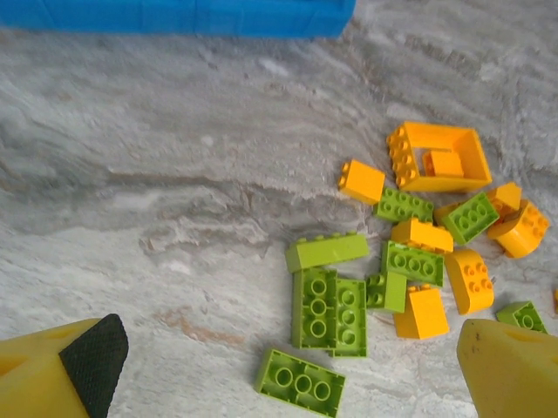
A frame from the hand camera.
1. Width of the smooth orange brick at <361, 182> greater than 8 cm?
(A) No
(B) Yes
(A)
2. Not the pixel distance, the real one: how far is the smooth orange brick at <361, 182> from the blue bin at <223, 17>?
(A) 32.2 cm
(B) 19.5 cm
(B)
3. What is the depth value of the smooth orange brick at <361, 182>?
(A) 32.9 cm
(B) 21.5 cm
(A)
